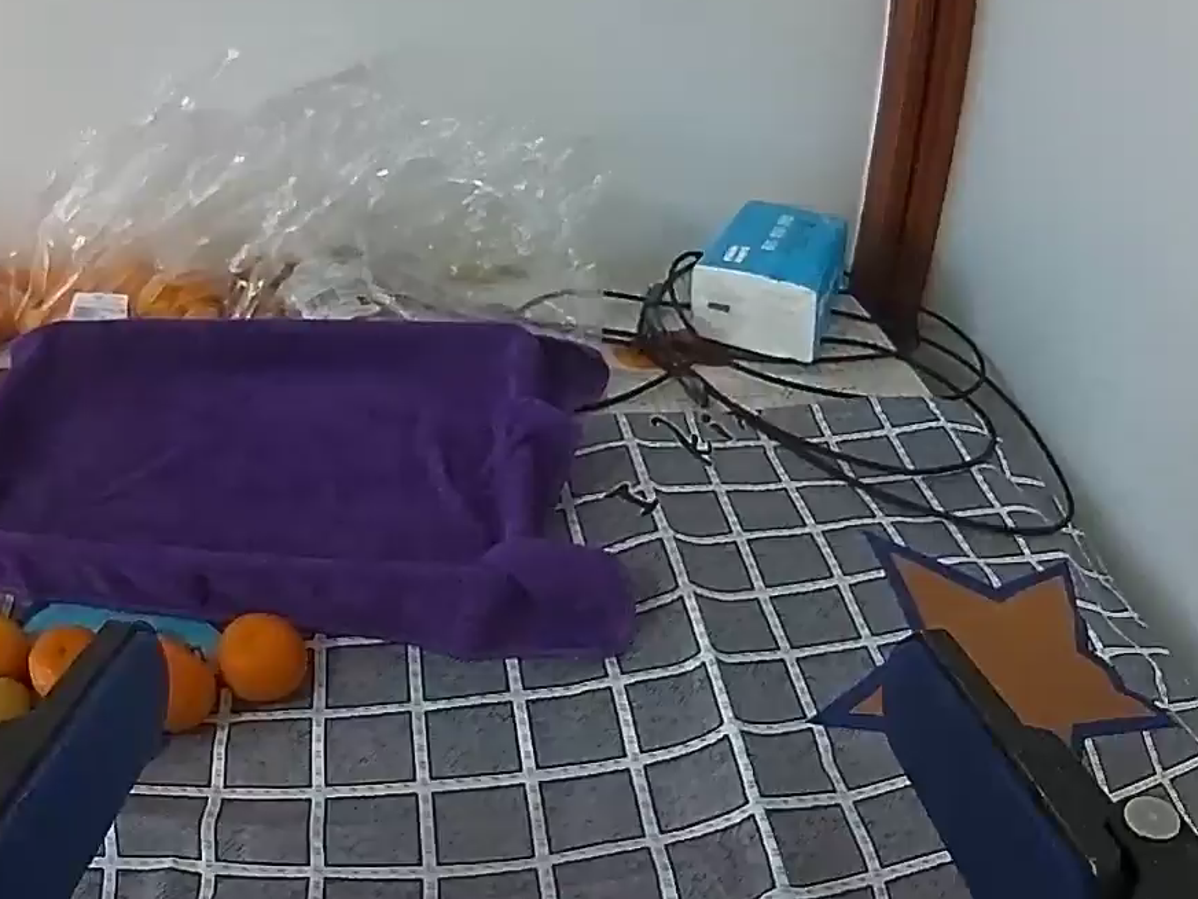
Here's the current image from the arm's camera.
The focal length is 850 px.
For a 2 inches opening, is the blue-white box at (771,275) narrow enough? Yes or no? -> no
distance camera the purple towel at (367,480) -> 18 inches
Which would the camera see as farther away: the blue-white box at (771,275) or the small smooth orange fruit at (260,653)? -> the blue-white box
